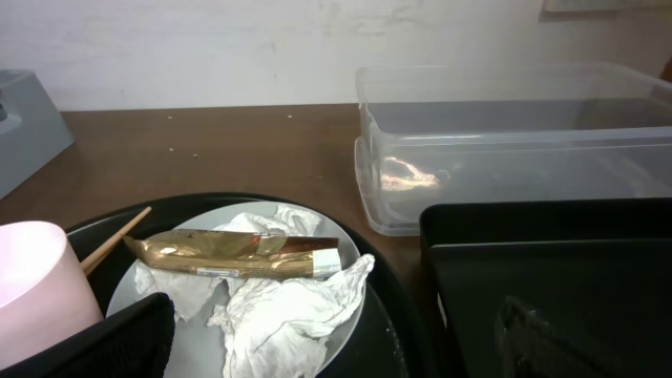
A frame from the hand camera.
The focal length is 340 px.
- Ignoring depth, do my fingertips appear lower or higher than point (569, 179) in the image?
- lower
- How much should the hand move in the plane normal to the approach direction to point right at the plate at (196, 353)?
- left: 0.093 meters, down: 0.126 meters
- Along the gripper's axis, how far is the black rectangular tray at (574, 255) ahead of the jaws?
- 0.173 meters
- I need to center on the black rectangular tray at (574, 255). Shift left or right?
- right
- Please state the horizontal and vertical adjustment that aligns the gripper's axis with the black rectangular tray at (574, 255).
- right: 0.209 meters, down: 0.104 meters
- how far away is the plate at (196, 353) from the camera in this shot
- 0.230 meters
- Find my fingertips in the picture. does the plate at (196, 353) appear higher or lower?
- lower
